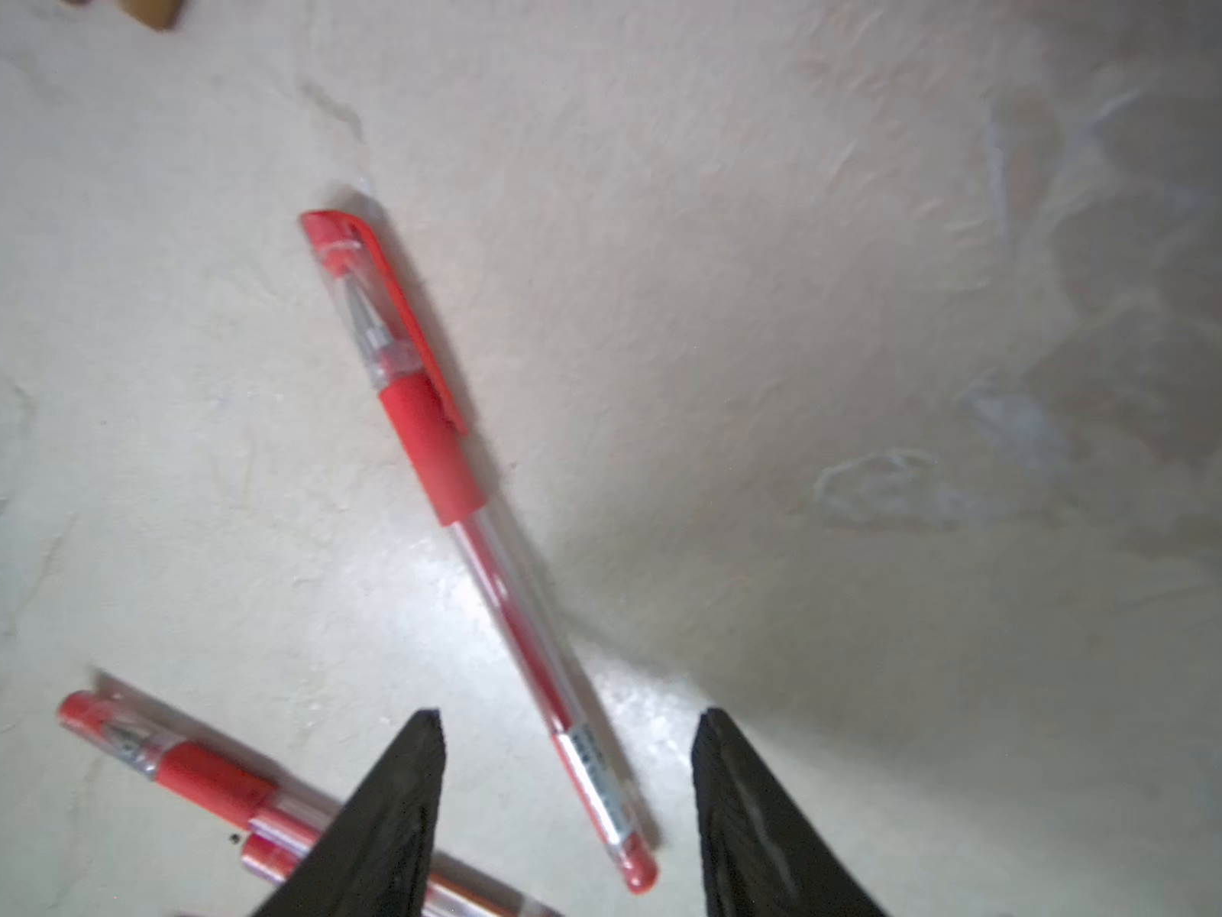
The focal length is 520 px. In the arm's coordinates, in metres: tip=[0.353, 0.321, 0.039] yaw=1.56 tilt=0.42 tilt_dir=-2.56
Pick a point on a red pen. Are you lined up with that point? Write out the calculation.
Red pen: at (396, 354)
Where the gripper would land: (587, 683)
Offset right in the picture ≈ -0.038 m
Offset up in the picture ≈ 0.068 m
Picture right, in the arm's axes = (cos(yaw), sin(yaw)) = (cos(1.56), sin(1.56)) = (0.011, 1.000)
Picture up, in the arm's axes = (-sin(yaw), cos(yaw)) = (-1.000, 0.011)
Move = offset right × picture right + offset up × picture up = -0.038 × (0.011, 1.000) + 0.068 × (-1.000, 0.011) = (-0.068, -0.037) m
Target = tip + move = (0.353, 0.321) + (-0.068, -0.037) = (0.285, 0.284) m
Length of the move = √((-0.068)² + (-0.037)²) = 0.077 m
Lined up (within 0.02 m)? 0.077 ≥ 0.02, so no
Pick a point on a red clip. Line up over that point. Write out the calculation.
Red clip: at (330, 227)
Where the gripper would land: (587, 683)
Offset right in the picture ≈ -0.051 m
Offset up in the picture ≈ 0.091 m
Picture right, in the arm's axes = (cos(yaw), sin(yaw)) = (cos(1.56), sin(1.56)) = (0.011, 1.000)
Picture up, in the arm's axes = (-sin(yaw), cos(yaw)) = (-1.000, 0.011)
Move = offset right × picture right + offset up × picture up = -0.051 × (0.011, 1.000) + 0.091 × (-1.000, 0.011) = (-0.092, -0.050) m
Target = tip + move = (0.353, 0.321) + (-0.092, -0.050) = (0.261, 0.271) m
Length of the move = √((-0.092)² + (-0.050)²) = 0.105 m
Lined up already (within 0.02 m)? 0.105 ≥ 0.02, so no
